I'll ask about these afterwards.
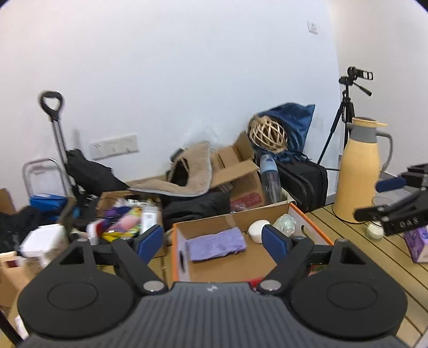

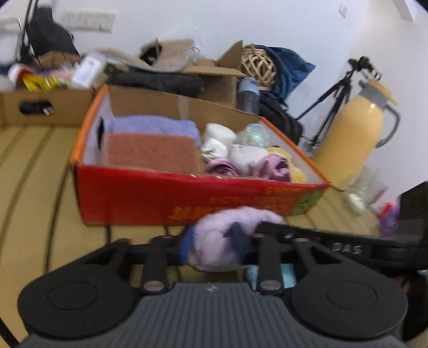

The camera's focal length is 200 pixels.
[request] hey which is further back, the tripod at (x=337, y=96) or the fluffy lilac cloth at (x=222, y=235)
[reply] Looks like the tripod.
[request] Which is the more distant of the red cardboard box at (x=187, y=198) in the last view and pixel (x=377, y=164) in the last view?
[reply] Pixel (x=377, y=164) in the last view, by depth.
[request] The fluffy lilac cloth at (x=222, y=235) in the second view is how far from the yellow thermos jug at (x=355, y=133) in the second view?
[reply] The distance is about 17.5 in.
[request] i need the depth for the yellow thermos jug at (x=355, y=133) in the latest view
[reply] I'd say 15.3 in.
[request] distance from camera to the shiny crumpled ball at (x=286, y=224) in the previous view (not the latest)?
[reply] About 18.5 in.
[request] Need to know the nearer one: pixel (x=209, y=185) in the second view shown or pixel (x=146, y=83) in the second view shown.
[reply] Pixel (x=209, y=185) in the second view shown, I think.
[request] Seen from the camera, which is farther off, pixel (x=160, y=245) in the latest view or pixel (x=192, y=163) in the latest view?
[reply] Farther: pixel (x=192, y=163) in the latest view
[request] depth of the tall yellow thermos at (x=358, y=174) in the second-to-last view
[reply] 17.8 in or so.
